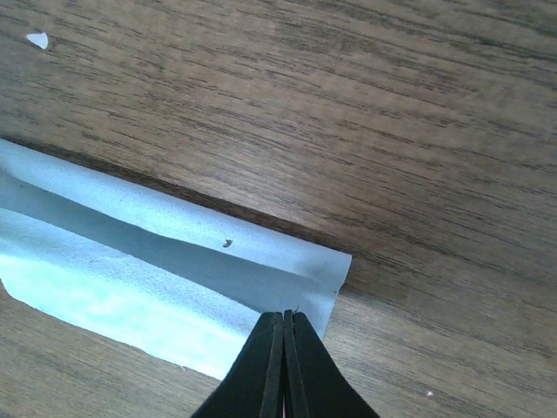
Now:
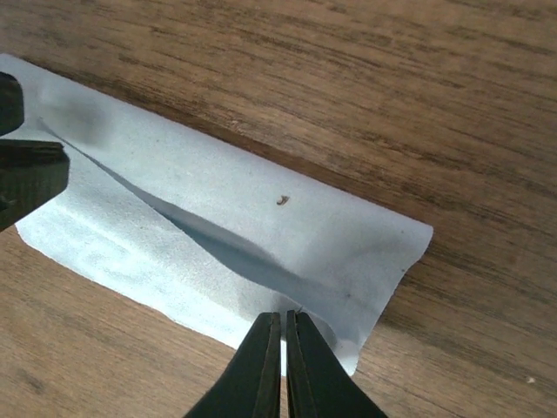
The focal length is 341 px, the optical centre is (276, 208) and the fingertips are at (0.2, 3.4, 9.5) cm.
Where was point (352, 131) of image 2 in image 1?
[272, 196]
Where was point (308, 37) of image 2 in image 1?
[233, 124]
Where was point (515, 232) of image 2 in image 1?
[403, 274]
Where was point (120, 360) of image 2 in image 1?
[89, 392]
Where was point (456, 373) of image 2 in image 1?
[372, 390]
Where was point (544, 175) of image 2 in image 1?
[418, 231]
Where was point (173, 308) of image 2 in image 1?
[136, 339]
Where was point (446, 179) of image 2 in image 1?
[347, 234]
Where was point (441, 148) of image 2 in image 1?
[341, 210]
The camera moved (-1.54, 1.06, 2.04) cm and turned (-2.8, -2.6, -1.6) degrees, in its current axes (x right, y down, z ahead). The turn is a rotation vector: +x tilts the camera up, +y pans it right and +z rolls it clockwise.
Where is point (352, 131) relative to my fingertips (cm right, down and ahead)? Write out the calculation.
In image 1: (272, 196)
Lens distortion: small
Without the rotation = (272, 196) rotated by (2.8, 2.6, 1.6) degrees = (288, 179)
Parallax in x = 288 - 352 = -64 px
Pixels from centre = 288 - 276 = 12 px
Depth = (focal length · move right - pixels from centre · move ahead) / parallax = (341 · (-1.54) - 12 · 2.04) / (-64) = (-525.14 - 24.48) / (-64) = -549.62 / (-64) = 8.6 cm
Right of the camera = (x - centre x) · depth / focal length = (352 - 276) · 8.6 / 341 = 1.9 cm
Down from the camera = (y - centre y) · depth / focal length = (131 - 208) · 8.6 / 341 = -1.9 cm
From the fingertips = (right, down, depth) - fingertips = (1.9, -1.9, 8.6) - (0.2, 3.4, 9.5) = (1.7, -5.3, -0.9) cm
Between the fingers? no
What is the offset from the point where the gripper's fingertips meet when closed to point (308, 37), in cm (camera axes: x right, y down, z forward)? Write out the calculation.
In image 1: (233, 124)
Lens distortion: small
Without the rotation = (233, 124) rotated by (2.8, 2.6, 1.6) degrees = (251, 106)
Parallax in y = 106 - 37 = 69 px
Pixels from centre = 106 - 208 = -102 px
Depth = (focal length · move down - pixels from centre · move ahead) / parallax = (341 · 1.06 - (-102) · 2.04) / 69 = (361.46 - (-208.08)) / 69 = 569.54 / 69 = 8.3 cm
Right of the camera = (x - centre x) · depth / focal length = (308 - 276) · 8.3 / 341 = 0.8 cm
Down from the camera = (y - centre y) · depth / focal length = (37 - 208) · 8.3 / 341 = -4.2 cm
From the fingertips = (right, down, depth) - fingertips = (0.8, -4.2, 8.3) - (0.2, 3.4, 9.5) = (0.6, -7.6, -1.2) cm
Between the fingers? no
